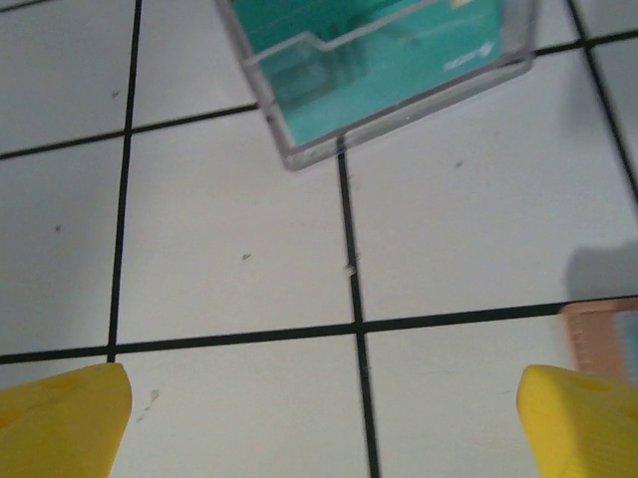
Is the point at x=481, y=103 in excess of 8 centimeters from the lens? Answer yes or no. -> Yes.
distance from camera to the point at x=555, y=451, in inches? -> Approximately 3 inches.
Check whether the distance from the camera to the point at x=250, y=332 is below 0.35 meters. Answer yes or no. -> Yes.
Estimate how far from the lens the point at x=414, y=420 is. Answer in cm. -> Approximately 13 centimeters.
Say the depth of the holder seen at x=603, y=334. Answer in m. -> Approximately 0.12 meters.
